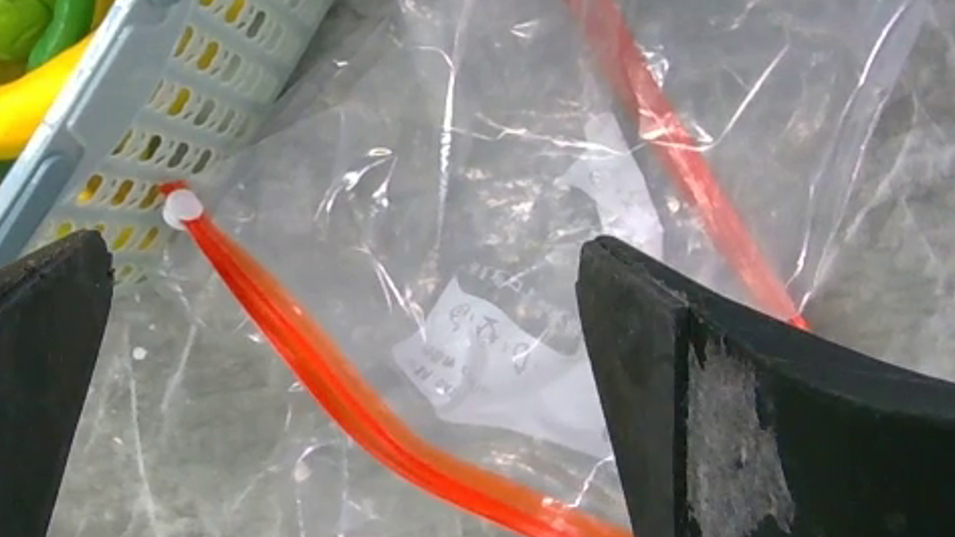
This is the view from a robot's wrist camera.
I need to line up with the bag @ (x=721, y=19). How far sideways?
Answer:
16.1 cm right, approximately.
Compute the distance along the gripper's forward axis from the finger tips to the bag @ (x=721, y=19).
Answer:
Something like 19.4 cm.
